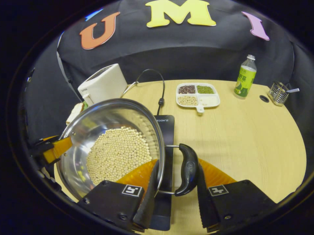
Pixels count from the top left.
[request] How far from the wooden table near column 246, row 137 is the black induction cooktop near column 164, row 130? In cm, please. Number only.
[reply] 24.1
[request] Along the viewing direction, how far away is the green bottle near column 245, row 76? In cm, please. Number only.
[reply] 24.5
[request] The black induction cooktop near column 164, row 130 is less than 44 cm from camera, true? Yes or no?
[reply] yes
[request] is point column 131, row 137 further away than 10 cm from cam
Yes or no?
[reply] yes
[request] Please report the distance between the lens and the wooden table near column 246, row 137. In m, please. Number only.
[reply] 0.219
